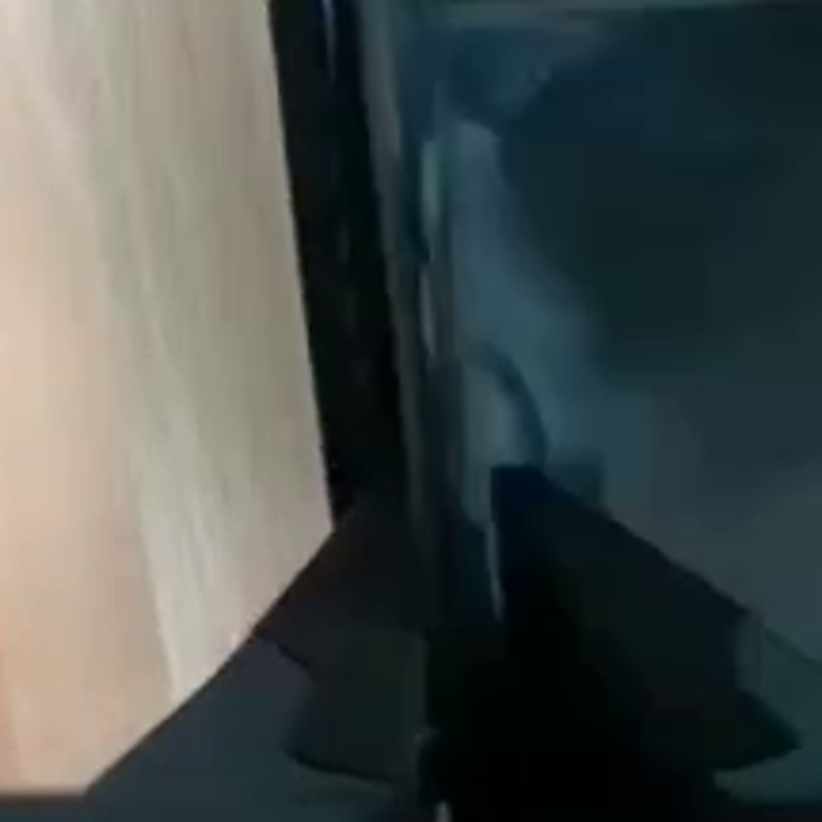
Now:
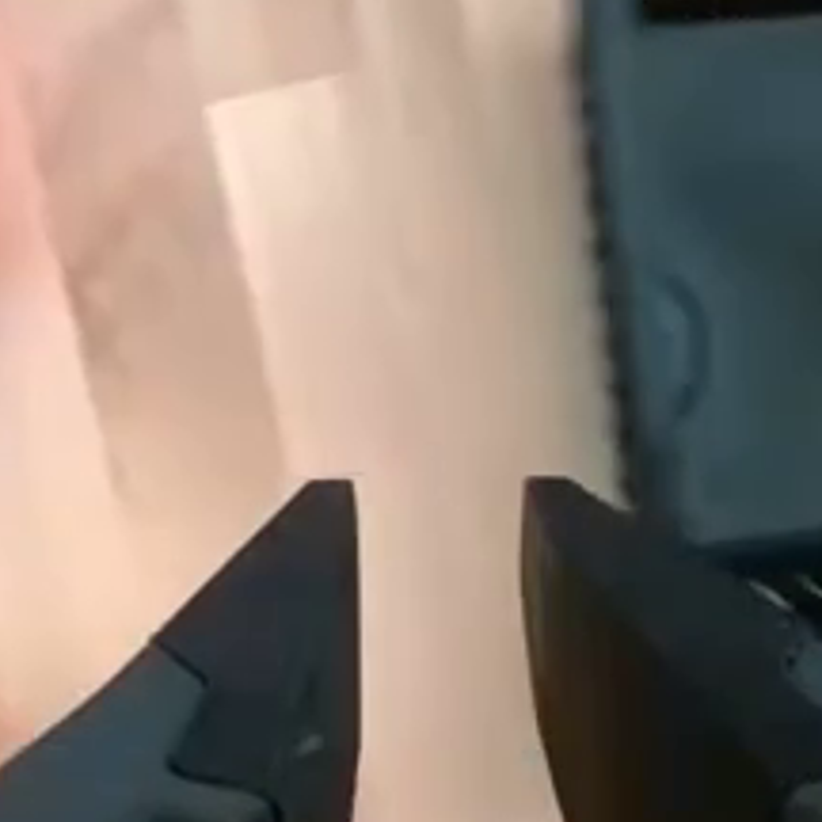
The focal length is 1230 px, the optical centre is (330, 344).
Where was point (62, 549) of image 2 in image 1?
out of view
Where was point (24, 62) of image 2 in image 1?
out of view
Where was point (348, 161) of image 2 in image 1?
out of view
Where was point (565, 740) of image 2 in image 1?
on the gripper
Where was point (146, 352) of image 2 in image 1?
out of view
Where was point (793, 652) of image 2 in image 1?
on the gripper
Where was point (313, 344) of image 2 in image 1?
out of view
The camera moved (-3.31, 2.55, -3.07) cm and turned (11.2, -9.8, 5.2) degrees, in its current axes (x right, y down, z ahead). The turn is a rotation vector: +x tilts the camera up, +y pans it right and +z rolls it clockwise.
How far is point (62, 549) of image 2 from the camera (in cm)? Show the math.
In image 1: out of view, so can't triangulate
Estimated depth ~ 33.6 cm
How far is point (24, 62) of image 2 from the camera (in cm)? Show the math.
In image 1: out of view, so can't triangulate
Estimated depth ~ 33.8 cm
